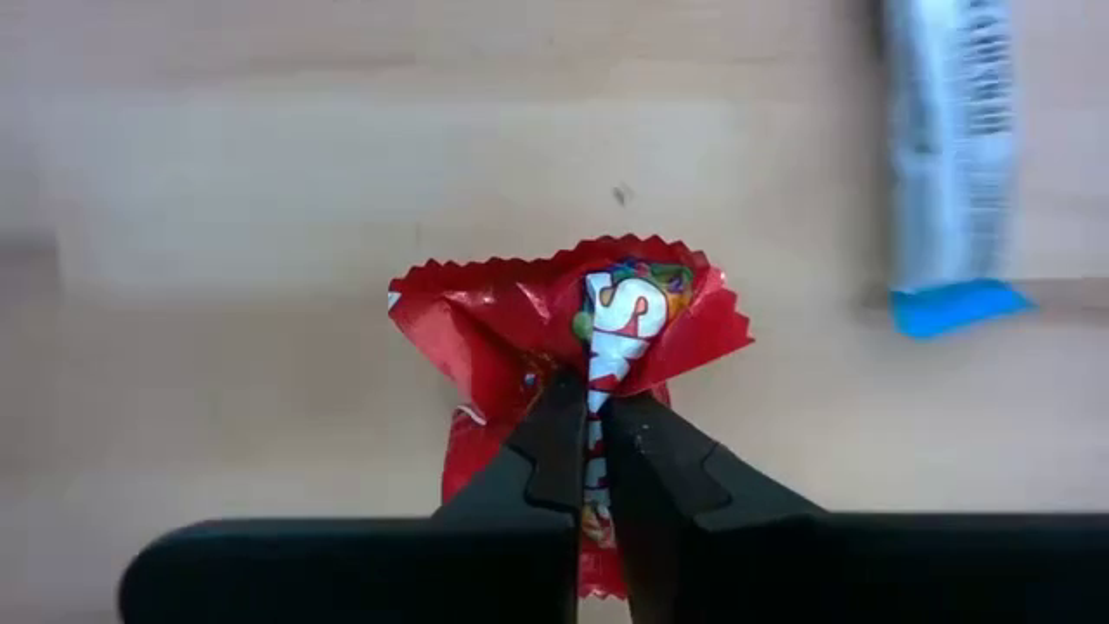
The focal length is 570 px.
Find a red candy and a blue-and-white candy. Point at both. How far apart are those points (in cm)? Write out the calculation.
Red candy: pixel (598, 330), depth ≈ 9.9 cm
Blue-and-white candy: pixel (945, 158), depth ≈ 12.9 cm
Gap in the image plane ≈ 9.1 cm
Depth gap = 12.9 - 9.9 = 3.0 cm
Total distance = sqrt(gap in the image plane^2 + depth gap^2) = sqrt(9.1^2 + 3.0^2) = 9.6 cm
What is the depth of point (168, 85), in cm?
12.7
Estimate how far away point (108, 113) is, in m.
0.127
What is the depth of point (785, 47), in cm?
13.5
